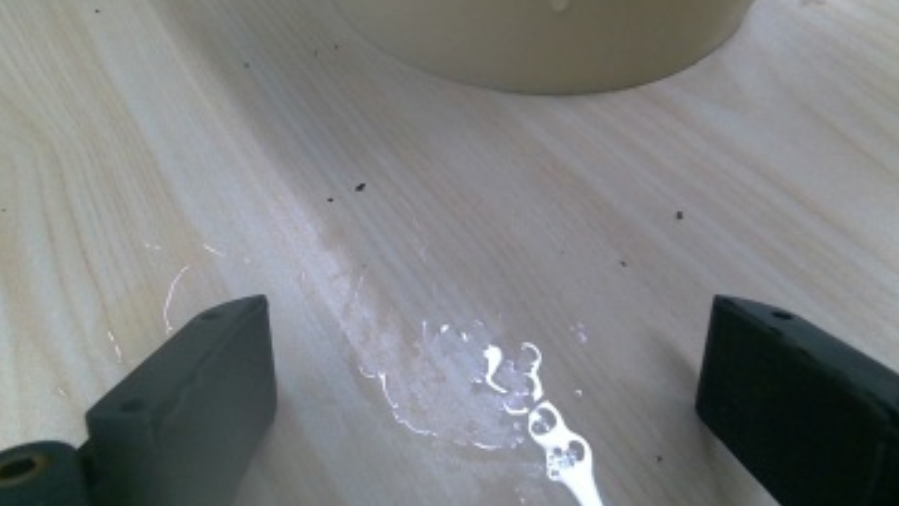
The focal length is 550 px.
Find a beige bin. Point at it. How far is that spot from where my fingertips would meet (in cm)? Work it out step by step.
Where the fingertips would meet: pixel (480, 325), depth ~ 11.2 cm
Beige bin: pixel (514, 41), depth ~ 12.9 cm
Forward = object depth - fingertip depth = 12.9 - 11.2 = 1.7 cm
Right of the fingertips ~ 1.0 cm
Down from the fingertips ~ -6.6 cm
Distance = sqrt(forward**2 + right**2 + down**2) = sqrt(1.7**2 + 1.0**2 + (-6.6)**2) = 6.9 cm
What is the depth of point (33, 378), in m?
0.107
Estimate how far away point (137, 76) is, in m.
0.148
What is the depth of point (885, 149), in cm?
13.2
